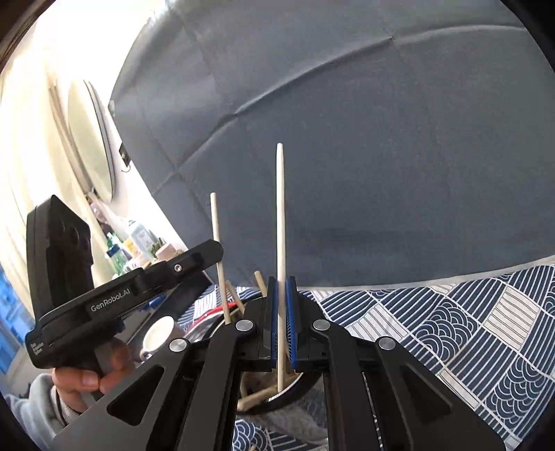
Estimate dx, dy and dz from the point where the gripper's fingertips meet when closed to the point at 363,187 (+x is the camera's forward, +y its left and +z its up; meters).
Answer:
(0.095, -0.097, 0.085)

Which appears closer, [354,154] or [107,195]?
[354,154]

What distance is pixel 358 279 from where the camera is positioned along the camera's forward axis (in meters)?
0.314

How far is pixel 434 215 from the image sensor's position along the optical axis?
0.196m

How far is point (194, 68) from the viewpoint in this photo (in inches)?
8.63

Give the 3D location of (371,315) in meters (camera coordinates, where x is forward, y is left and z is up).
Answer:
(0.269, -0.137, -0.123)

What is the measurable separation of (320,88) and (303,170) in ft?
0.331

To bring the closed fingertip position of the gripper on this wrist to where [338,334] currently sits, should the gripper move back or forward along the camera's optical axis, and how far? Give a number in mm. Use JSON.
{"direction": "back", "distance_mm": 57}

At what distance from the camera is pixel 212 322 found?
351 mm

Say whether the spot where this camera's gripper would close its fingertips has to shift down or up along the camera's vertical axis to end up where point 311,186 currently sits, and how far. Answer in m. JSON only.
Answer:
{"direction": "up", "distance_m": 0.091}

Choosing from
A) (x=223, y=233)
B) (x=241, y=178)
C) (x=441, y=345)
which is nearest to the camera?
(x=441, y=345)

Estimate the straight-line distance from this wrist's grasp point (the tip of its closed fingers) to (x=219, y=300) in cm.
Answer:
42.5

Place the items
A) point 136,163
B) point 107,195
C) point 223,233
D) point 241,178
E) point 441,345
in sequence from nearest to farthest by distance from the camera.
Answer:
point 441,345 → point 241,178 → point 223,233 → point 136,163 → point 107,195

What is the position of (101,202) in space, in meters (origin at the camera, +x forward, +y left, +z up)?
(0.804, 0.886, 0.144)

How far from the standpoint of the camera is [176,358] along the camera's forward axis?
0.058 metres

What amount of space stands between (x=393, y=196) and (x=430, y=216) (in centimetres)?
5.4

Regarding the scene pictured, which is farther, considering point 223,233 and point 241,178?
point 223,233

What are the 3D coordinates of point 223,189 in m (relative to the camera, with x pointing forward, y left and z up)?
(0.336, 0.086, 0.067)

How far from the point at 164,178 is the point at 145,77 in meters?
0.227

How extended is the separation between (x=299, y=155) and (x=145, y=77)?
0.340 meters

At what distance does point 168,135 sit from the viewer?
12.68 inches

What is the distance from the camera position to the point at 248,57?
0.608 ft

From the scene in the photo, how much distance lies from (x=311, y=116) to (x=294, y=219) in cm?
14.7

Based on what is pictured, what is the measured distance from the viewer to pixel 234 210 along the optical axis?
35.4cm

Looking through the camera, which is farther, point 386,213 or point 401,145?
point 386,213

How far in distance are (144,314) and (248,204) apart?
17.15 inches

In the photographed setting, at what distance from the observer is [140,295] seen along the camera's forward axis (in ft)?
0.320
